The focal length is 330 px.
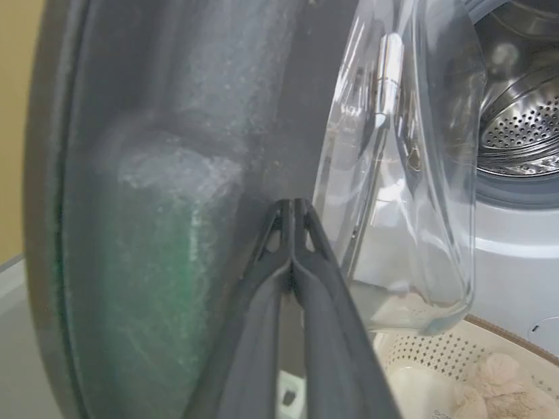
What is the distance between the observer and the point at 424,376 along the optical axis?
59.5cm

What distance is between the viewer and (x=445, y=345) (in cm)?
56.2

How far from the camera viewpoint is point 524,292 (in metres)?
0.55

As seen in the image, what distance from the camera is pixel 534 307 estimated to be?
55.5cm

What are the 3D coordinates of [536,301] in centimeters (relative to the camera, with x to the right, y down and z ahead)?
(44.4, 16.1, 54.6)

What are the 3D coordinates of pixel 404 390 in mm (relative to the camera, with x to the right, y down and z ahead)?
(219, 319, 580)

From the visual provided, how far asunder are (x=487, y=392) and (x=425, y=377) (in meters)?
0.14

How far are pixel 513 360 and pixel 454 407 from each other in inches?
5.16

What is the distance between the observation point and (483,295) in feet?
1.92

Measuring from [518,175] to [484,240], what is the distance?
12.0cm

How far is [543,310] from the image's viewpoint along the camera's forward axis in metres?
0.55

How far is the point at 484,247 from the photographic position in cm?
53.4

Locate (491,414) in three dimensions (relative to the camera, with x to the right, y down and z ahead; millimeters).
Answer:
(298, 291, 454)

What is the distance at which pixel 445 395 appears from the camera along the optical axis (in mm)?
568

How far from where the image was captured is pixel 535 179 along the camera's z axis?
479mm

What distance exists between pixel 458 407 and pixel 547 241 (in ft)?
0.98

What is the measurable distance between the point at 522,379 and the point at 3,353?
34.79 inches
